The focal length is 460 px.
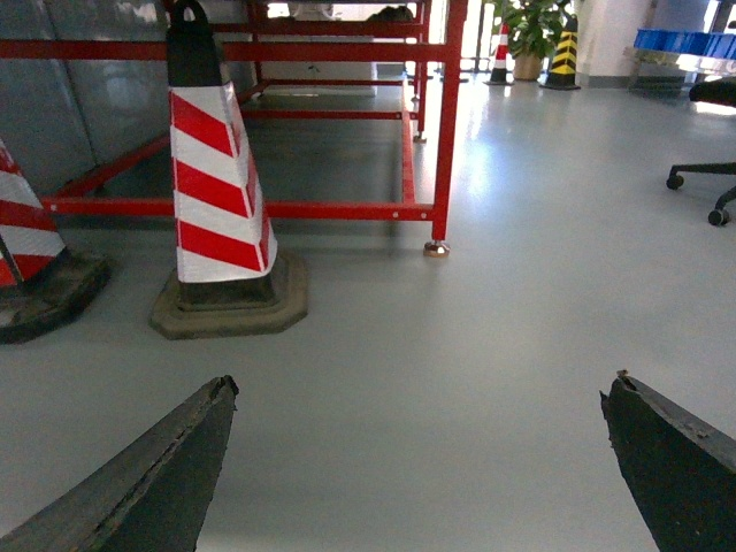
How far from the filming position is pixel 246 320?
3.489 ft

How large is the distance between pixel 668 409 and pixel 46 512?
4.05 inches

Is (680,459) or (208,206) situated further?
(208,206)

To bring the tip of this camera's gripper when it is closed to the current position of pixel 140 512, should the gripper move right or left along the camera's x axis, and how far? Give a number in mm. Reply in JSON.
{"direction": "left", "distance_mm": 46}

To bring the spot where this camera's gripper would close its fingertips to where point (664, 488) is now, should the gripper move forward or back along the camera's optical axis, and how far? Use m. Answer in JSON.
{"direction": "back", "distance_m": 0.020}

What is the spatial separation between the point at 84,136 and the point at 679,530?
2.158m

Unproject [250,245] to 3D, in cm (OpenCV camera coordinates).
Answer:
(-28.5, -9.1, 104.5)

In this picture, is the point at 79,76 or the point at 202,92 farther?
the point at 79,76

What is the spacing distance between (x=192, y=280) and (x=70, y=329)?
0.316m

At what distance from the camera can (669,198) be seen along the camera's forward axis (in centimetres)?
186.2

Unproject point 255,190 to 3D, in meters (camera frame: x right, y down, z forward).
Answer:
(-0.283, -0.224, 1.084)

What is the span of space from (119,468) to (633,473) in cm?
9.4

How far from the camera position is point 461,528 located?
68.3cm

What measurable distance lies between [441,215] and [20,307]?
1.072 m

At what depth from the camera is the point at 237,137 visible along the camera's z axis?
0.984 metres

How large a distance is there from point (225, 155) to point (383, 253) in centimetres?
58.7

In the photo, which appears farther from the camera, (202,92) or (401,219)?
(401,219)

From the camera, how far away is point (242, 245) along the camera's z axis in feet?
3.419

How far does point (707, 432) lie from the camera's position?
78mm

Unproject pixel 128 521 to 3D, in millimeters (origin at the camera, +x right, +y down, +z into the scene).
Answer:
(-37, 35, 68)

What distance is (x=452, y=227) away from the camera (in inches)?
62.61

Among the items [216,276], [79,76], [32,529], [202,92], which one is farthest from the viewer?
[79,76]

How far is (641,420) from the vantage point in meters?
0.085

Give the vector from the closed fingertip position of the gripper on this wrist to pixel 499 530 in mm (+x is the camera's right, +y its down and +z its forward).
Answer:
(174, 340, 578)

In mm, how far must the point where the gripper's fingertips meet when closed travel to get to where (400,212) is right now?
1264

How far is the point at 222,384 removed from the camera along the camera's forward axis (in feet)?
0.322

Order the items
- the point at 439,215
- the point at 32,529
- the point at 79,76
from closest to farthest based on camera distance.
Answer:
1. the point at 32,529
2. the point at 439,215
3. the point at 79,76
